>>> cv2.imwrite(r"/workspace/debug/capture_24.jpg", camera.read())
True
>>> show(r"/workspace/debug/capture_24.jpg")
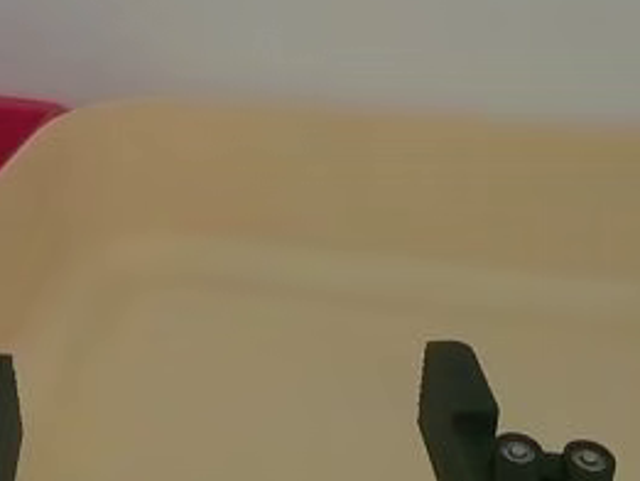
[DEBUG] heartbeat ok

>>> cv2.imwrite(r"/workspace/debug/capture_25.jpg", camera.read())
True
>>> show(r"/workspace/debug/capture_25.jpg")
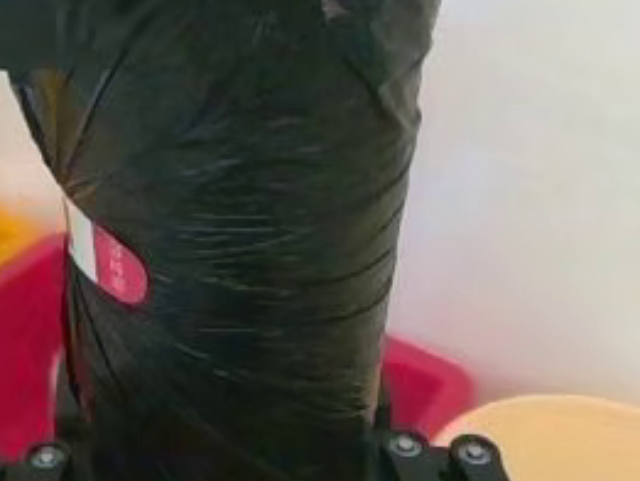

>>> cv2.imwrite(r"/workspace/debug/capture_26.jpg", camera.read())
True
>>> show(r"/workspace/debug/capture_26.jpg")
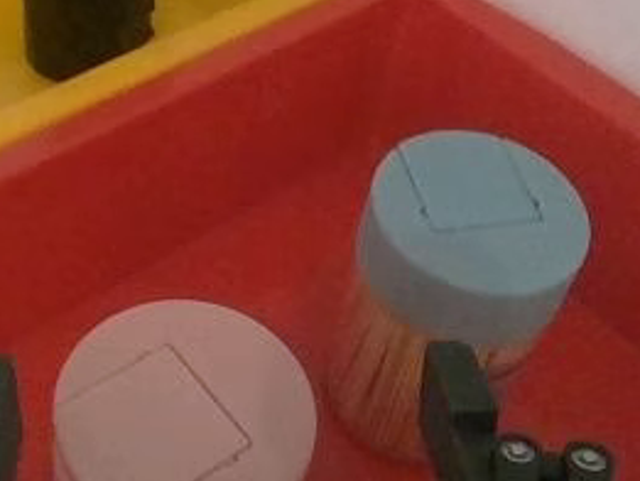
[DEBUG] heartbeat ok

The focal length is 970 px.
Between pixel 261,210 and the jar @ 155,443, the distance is 15.6 cm.
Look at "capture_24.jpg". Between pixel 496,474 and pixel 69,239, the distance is 31.4 cm.
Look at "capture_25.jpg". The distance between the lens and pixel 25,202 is 41.9 cm.
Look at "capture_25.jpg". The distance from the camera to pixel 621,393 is 34.2 cm.
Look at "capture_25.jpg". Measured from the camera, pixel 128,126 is 11.3 cm away.
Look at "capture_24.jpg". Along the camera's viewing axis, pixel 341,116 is 43.5 cm out.
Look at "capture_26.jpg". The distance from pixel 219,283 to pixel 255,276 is 1.2 cm.
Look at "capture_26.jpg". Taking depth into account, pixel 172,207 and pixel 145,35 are 9.3 cm apart.
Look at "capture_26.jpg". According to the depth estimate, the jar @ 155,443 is 17.6 cm from the camera.
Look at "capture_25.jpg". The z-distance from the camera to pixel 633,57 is 29.8 cm.
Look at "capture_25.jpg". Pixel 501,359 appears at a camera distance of 35.4 cm.
